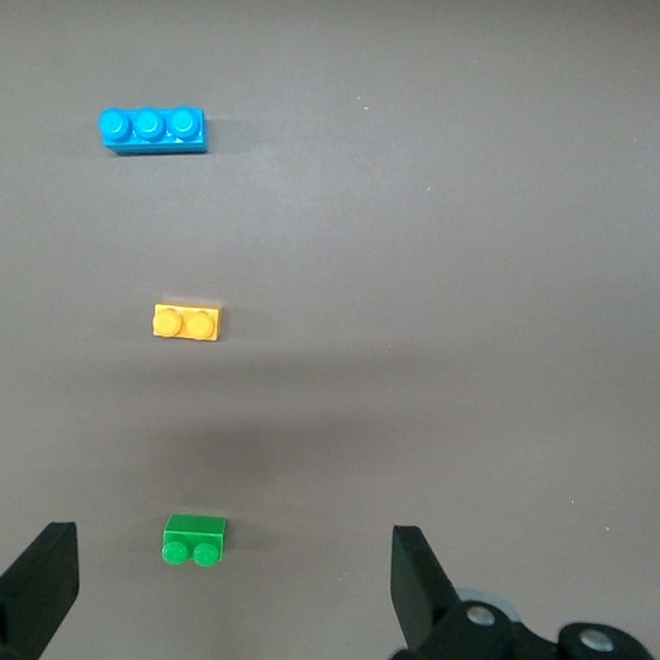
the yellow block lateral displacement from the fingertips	Left 3 inches
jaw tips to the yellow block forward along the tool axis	14 inches
